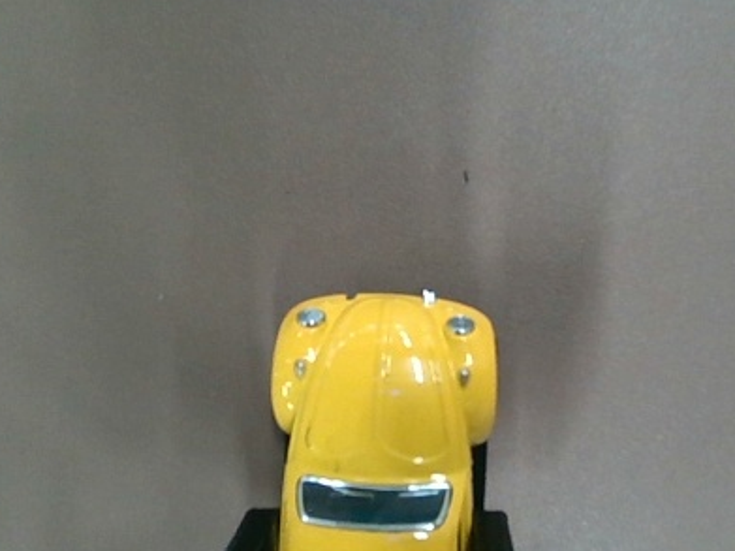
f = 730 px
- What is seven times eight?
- Fifty-six
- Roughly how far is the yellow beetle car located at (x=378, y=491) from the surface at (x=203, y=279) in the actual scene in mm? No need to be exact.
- They're about 65 millimetres apart.
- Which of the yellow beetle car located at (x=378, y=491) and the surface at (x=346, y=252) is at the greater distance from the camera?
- I'd go with the surface at (x=346, y=252).
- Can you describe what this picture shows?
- A shiny yellow toy car with rounded fenders sits at the bottom of the view, with dark gripper tips beside it, above a plain greyish-brown surface.
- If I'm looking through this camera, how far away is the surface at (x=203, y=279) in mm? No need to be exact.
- Roughly 172 millimetres.
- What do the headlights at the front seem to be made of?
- They look like shiny metal or silver-coloured plastic.
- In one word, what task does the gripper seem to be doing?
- Grasping
